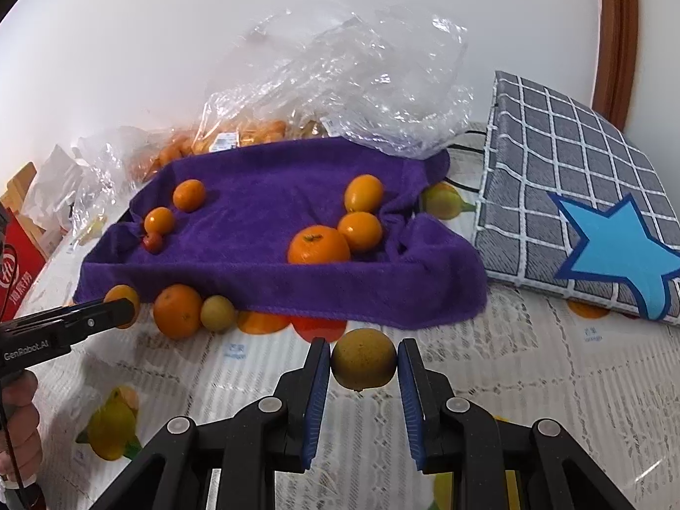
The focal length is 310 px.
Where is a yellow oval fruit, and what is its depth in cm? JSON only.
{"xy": [364, 353], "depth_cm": 11.3}
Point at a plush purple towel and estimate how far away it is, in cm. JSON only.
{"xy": [422, 277], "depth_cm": 17.5}
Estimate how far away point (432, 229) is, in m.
0.199
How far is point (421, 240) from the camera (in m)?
0.194
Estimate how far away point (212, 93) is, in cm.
39.1
